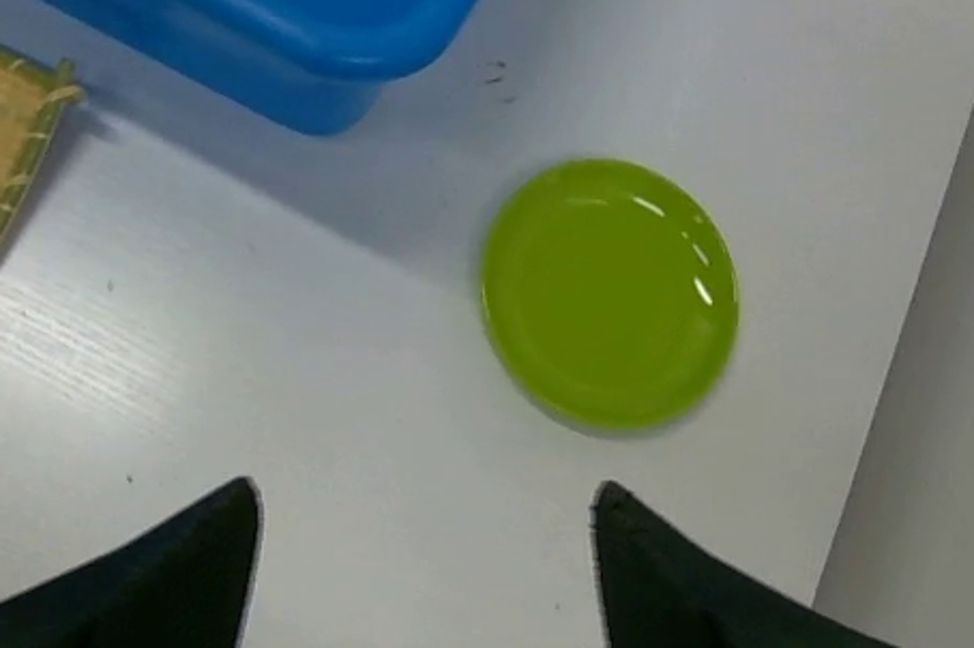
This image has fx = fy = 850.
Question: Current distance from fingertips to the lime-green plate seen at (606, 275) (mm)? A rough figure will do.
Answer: 343

